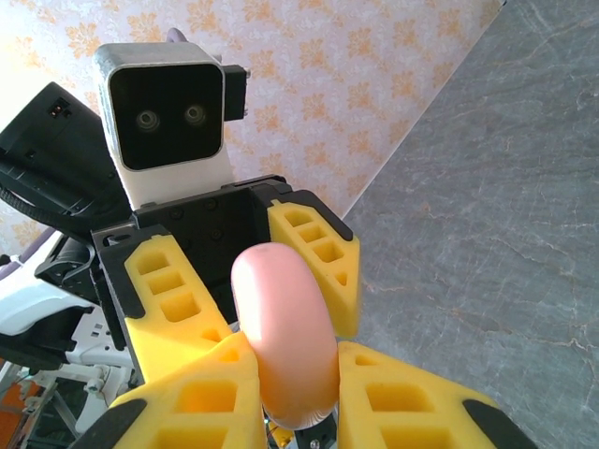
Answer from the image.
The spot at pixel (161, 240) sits 0.136 meters from the camera.
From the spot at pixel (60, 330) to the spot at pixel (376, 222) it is 0.480 meters.
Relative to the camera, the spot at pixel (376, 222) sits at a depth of 0.639 meters.
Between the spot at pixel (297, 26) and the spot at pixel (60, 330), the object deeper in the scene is the spot at pixel (297, 26).
